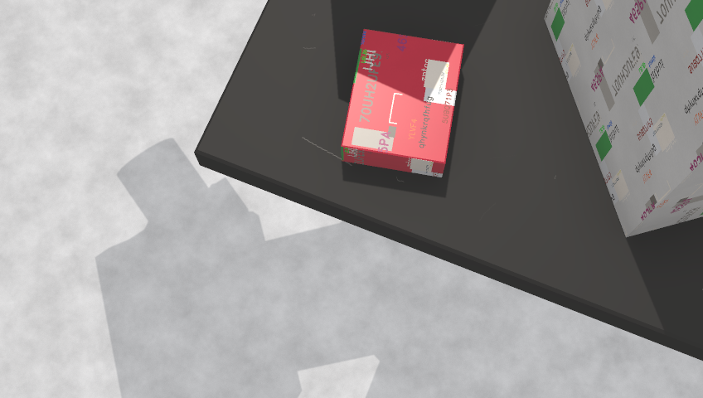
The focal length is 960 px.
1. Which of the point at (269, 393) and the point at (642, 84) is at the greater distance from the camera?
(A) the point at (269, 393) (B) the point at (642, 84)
A
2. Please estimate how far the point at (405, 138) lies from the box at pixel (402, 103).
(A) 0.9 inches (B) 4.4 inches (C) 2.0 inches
A
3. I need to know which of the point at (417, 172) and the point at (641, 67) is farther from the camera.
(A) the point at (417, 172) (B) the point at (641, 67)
A
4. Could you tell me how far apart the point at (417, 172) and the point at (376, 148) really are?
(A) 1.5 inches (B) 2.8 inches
A
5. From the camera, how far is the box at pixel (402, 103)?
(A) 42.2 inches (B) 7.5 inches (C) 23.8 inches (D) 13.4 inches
C
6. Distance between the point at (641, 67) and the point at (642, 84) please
0.4 inches
